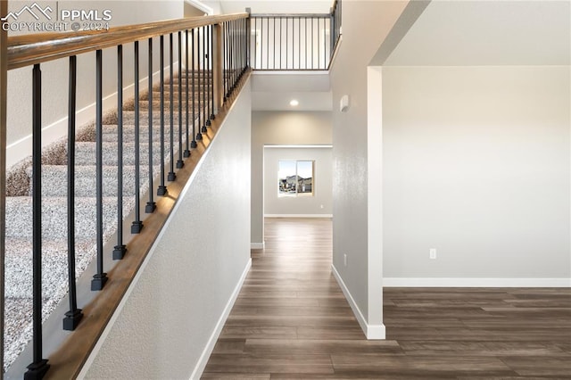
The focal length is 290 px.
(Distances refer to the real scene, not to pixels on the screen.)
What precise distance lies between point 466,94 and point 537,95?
84 cm

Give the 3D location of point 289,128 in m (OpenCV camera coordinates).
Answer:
(0.08, -1.23, 5.80)

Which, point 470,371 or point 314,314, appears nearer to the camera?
point 470,371

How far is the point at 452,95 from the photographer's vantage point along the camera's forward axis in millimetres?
3551

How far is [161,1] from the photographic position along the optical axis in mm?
4043

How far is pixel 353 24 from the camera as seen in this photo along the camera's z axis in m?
2.85

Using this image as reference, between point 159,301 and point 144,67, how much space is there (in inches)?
132

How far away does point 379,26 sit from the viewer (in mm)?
1987

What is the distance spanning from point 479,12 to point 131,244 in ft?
9.11

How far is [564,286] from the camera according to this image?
3533 mm

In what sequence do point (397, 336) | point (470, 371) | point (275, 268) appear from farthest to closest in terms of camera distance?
point (275, 268) → point (397, 336) → point (470, 371)

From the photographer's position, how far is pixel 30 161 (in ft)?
6.29

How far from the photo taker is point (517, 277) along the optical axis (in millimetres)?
3555

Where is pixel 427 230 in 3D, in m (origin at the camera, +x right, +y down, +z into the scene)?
(1.73, 0.49, 3.57)

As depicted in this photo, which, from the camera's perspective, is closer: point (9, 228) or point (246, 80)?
point (9, 228)

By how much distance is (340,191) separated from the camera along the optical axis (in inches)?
140

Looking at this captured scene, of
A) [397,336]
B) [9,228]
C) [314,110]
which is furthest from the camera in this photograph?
[314,110]

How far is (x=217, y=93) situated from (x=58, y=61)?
1.22 metres

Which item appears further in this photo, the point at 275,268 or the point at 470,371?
the point at 275,268

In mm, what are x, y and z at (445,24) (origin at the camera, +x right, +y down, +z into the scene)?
(1310, -1354, 2400)

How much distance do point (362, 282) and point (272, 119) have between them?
157 inches

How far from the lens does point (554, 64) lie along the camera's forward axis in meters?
3.44

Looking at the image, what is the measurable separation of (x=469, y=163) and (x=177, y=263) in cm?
353
